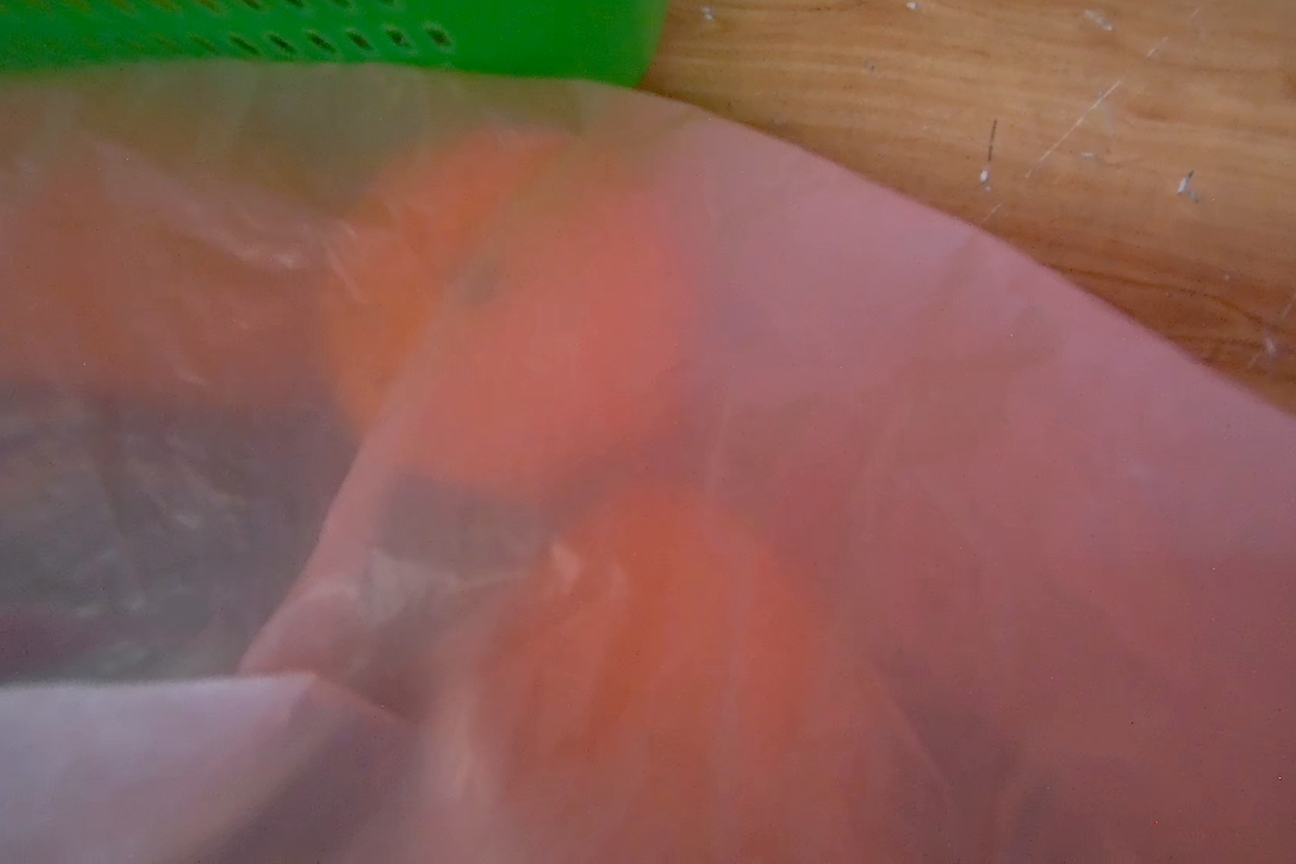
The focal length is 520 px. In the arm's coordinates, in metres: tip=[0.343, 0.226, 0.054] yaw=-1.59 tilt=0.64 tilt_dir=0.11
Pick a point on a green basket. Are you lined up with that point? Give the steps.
Green basket: pixel (387, 16)
Spot straight below the gripper: (671, 623)
Gap right in the picture ~ -0.051 m
Gap up in the picture ~ 0.118 m
Picture right, in the arm's axes = (cos(yaw), sin(yaw)) = (cos(-1.59), sin(-1.59)) = (-0.019, -1.000)
Picture up, in the arm's axes = (-sin(yaw), cos(yaw)) = (1.000, -0.019)
Move = gap right * picture right + gap up * picture up = -0.051 * (-0.019, -1.000) + 0.118 * (1.000, -0.019) = (0.119, 0.049) m
Goal = tip + move = (0.343, 0.226) + (0.119, 0.049) = (0.462, 0.275) m
Distance to move = sqrt(0.119**2 + 0.049**2) = 0.129 m
Lined up (within 0.02 m)? 0.129 >= 0.02, so no
